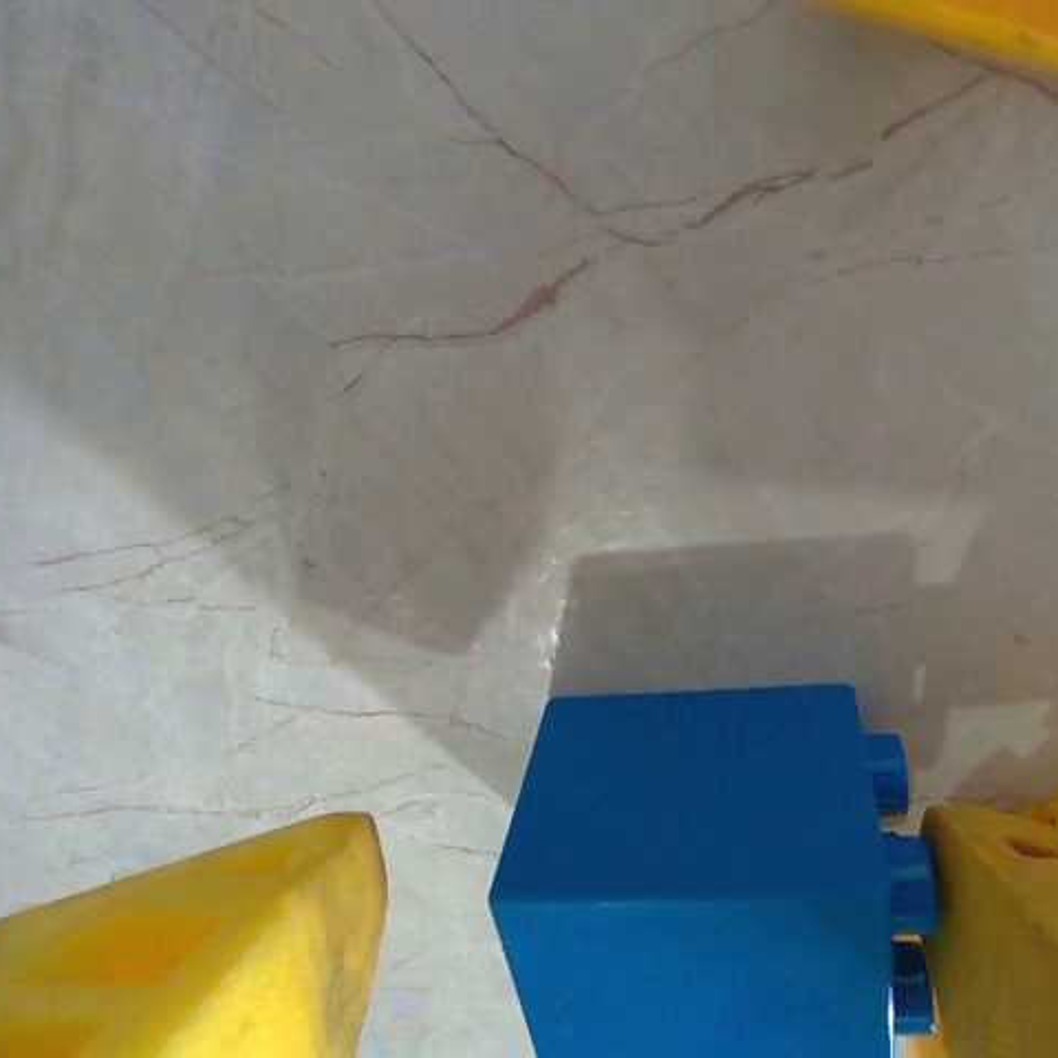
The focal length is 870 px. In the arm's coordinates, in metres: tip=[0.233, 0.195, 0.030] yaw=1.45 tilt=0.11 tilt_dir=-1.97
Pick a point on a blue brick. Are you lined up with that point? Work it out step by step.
Blue brick: pixel (688, 913)
Going straight down, the gripper lands at: (647, 858)
Offset right in the picture ≈ 0.005 m
Offset up in the picture ≈ 0.005 m, ignoring height (the point only appears below the landing spot because of the viewpoint)
Picture right, in the arm's axes = (cos(yaw), sin(yaw)) = (cos(1.45), sin(1.45)) = (0.121, 0.993)
Picture up, in the arm's axes = (-sin(yaw), cos(yaw)) = (-0.993, 0.121)
Move = offset right * picture right + offset up * picture up = 0.005 * (0.121, 0.993) + 0.005 * (-0.993, 0.121) = (-0.004, 0.006) m
Target = tip + move = (0.233, 0.195) + (-0.004, 0.006) = (0.229, 0.201) m
Distance to move = sqrt((-0.004)^2 + 0.006^2) = 0.007 m
Lined up (within 0.02 m)? 0.007 < 0.02, so yes
